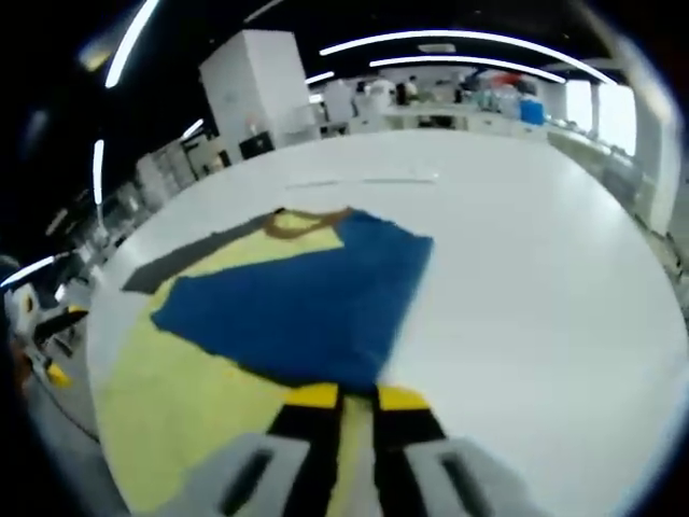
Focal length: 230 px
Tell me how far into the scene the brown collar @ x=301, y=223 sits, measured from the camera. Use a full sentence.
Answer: The distance from the camera to the brown collar @ x=301, y=223 is 27.8 centimeters.
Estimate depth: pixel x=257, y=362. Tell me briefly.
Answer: The depth at pixel x=257, y=362 is 14.3 centimeters.
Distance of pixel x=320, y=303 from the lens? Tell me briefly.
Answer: The camera's distance to pixel x=320, y=303 comes out to 16.9 centimeters.
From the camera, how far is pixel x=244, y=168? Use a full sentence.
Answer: Seen from the camera, pixel x=244, y=168 lies at a depth of 88.1 centimeters.
